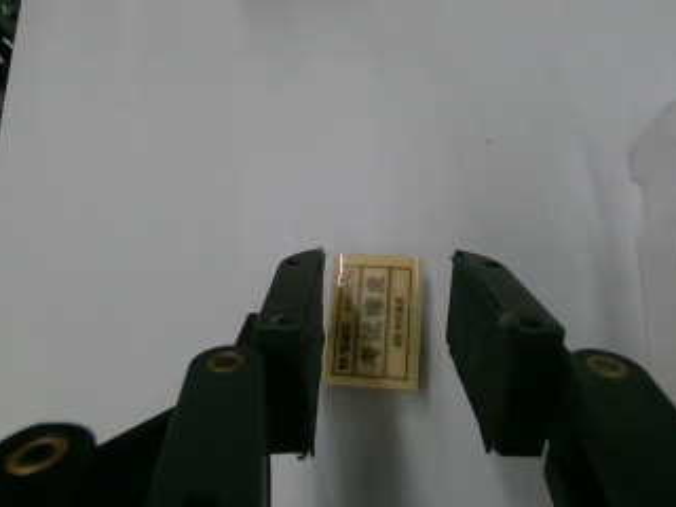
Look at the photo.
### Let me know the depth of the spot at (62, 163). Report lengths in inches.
6.0 inches.

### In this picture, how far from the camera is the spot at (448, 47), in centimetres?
15.3 centimetres.

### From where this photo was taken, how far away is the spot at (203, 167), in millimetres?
146 millimetres.

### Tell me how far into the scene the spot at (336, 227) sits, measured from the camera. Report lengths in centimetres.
13.5 centimetres.

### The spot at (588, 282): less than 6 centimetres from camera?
No.

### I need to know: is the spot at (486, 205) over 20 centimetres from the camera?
No.

